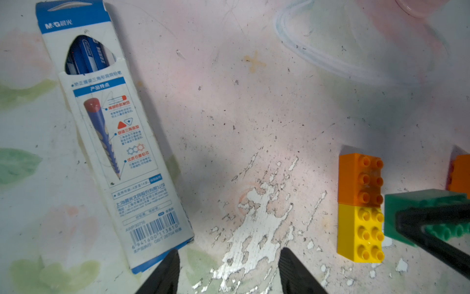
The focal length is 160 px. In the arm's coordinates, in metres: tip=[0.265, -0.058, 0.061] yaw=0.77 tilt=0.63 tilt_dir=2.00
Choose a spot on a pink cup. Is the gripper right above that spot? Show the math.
Pink cup: pixel (420, 8)
Where the gripper would land: (215, 225)
Offset right in the picture ≈ 0.262 m
Offset up in the picture ≈ 0.243 m
Picture right, in the arm's axes = (cos(yaw), sin(yaw)) = (cos(0.77), sin(0.77)) = (0.718, 0.696)
Picture up, in the arm's axes = (-sin(yaw), cos(yaw)) = (-0.696, 0.718)
Move = offset right · picture right + offset up · picture up = 0.262 · (0.718, 0.696) + 0.243 · (-0.696, 0.718) = (0.019, 0.357) m
Target = tip + move = (0.265, -0.058) + (0.019, 0.357) = (0.284, 0.299) m
Length of the move = √(0.019² + 0.357²) = 0.358 m
Lined up (within 0.02 m)? 0.358 ≥ 0.02, so no
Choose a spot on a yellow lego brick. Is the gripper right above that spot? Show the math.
Yellow lego brick: pixel (361, 237)
Where the gripper would land: (215, 225)
Offset right in the picture ≈ 0.132 m
Offset up in the picture ≈ -0.012 m
Picture right, in the arm's axes = (cos(yaw), sin(yaw)) = (cos(0.77), sin(0.77)) = (0.718, 0.696)
Picture up, in the arm's axes = (-sin(yaw), cos(yaw)) = (-0.696, 0.718)
Move = offset right · picture right + offset up · picture up = 0.132 · (0.718, 0.696) + (-0.012) · (-0.696, 0.718) = (0.103, 0.083) m
Target = tip + move = (0.265, -0.058) + (0.103, 0.083) = (0.368, 0.025) m
Length of the move = √(0.103² + 0.083²) = 0.132 m
Lined up (within 0.02 m)? 0.132 ≥ 0.02, so no
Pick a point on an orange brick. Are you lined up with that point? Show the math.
Orange brick: pixel (361, 182)
Where the gripper would land: (215, 225)
Offset right in the picture ≈ 0.135 m
Offset up in the picture ≈ 0.035 m
Picture right, in the arm's axes = (cos(yaw), sin(yaw)) = (cos(0.77), sin(0.77)) = (0.718, 0.696)
Picture up, in the arm's axes = (-sin(yaw), cos(yaw)) = (-0.696, 0.718)
Move = offset right · picture right + offset up · picture up = 0.135 · (0.718, 0.696) + 0.035 · (-0.696, 0.718) = (0.073, 0.119) m
Target = tip + move = (0.265, -0.058) + (0.073, 0.119) = (0.338, 0.061) m
Length of the move = √(0.073² + 0.119²) = 0.140 m
Lined up (within 0.02 m)? 0.140 ≥ 0.02, so no
